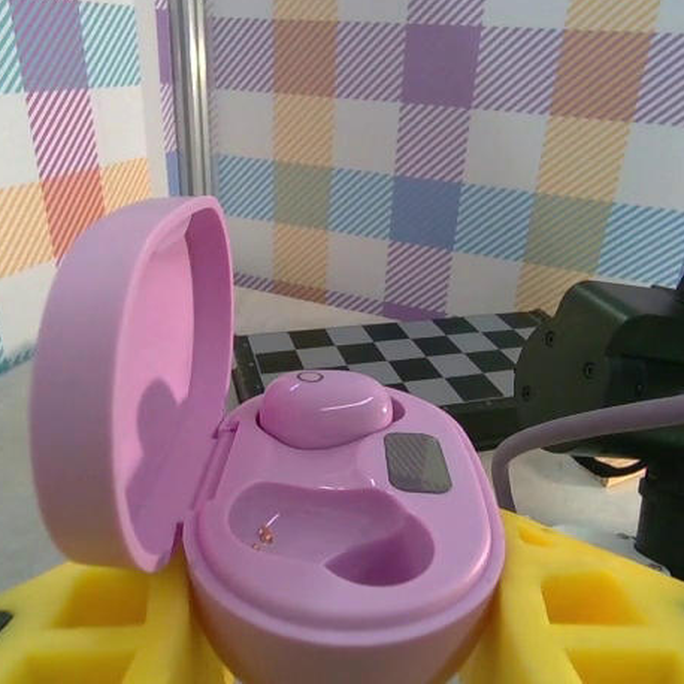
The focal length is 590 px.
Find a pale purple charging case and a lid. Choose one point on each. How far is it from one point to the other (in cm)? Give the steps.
Pale purple charging case: pixel (344, 608), depth ≈ 5.6 cm
Lid: pixel (148, 444), depth ≈ 8.2 cm
Gap in the image plane ≈ 2.9 cm
Depth gap = 8.2 - 5.6 = 2.6 cm
Total distance = √(gap in the image plane² + depth gap²) = √(2.9² + 2.6²) = 3.9 cm
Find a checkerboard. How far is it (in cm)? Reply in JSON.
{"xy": [454, 362], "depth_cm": 55.8}
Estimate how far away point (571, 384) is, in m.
0.231
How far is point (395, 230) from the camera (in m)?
0.784
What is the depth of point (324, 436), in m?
0.085
